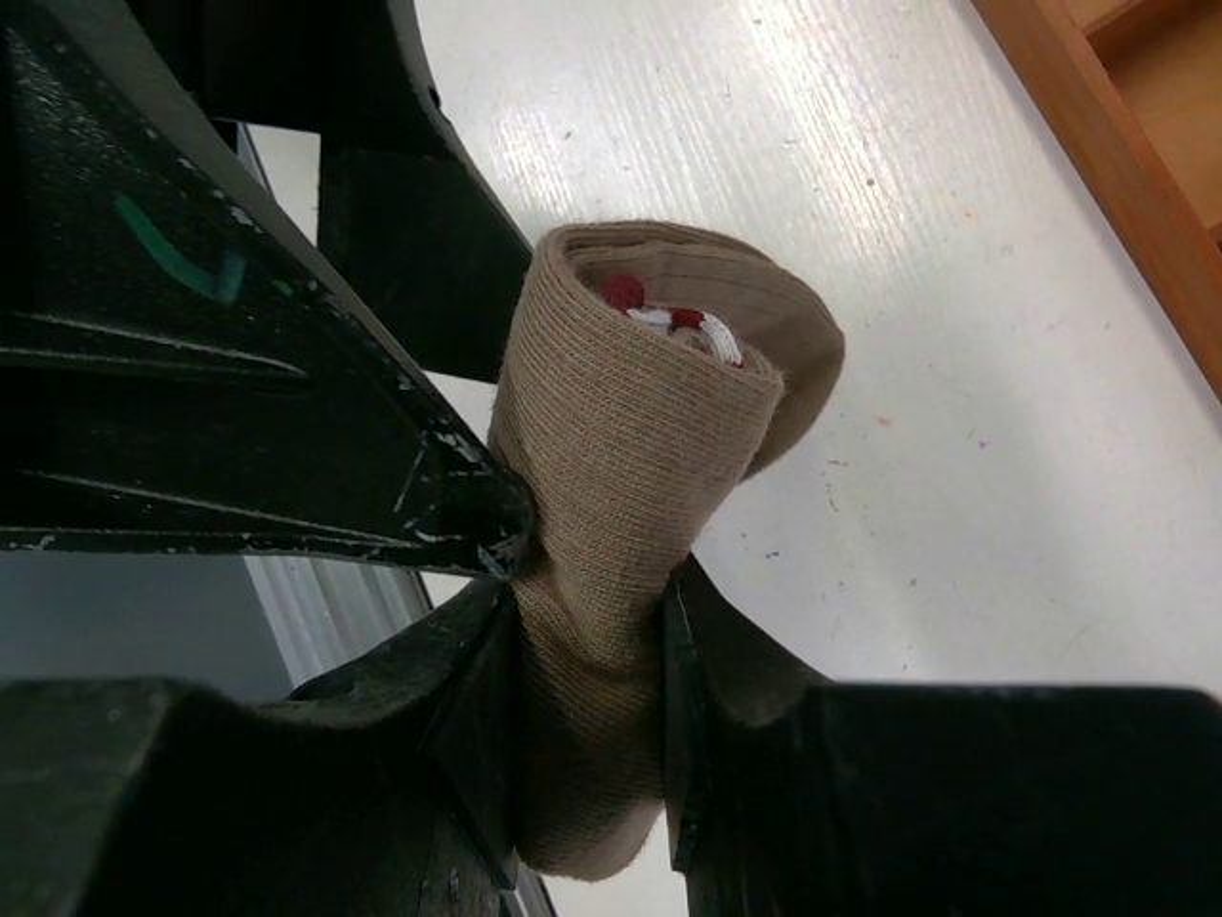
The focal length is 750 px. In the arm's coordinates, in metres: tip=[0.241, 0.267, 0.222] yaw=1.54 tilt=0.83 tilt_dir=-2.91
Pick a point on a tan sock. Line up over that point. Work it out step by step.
Tan sock: at (631, 430)
Where the gripper would land: (742, 461)
Offset right in the picture ≈ 0.020 m (measured in the arm's xy plane; from this camera angle, the point appears left of the landing spot)
Offset up in the picture ≈ 0.026 m
Picture right, in the arm's axes = (cos(yaw), sin(yaw)) = (cos(1.54), sin(1.54)) = (0.031, 1.000)
Picture up, in the arm's axes = (-sin(yaw), cos(yaw)) = (-1.000, 0.031)
Move = offset right × picture right + offset up × picture up = 0.020 × (0.031, 1.000) + 0.026 × (-1.000, 0.031) = (-0.025, 0.021) m
New position = tip + move = (0.241, 0.267) + (-0.025, 0.021) = (0.216, 0.288) m
Distance to move = √((-0.025)² + 0.021²) = 0.033 m
Lined up already (within 0.02 m)? 0.033 ≥ 0.02, so no
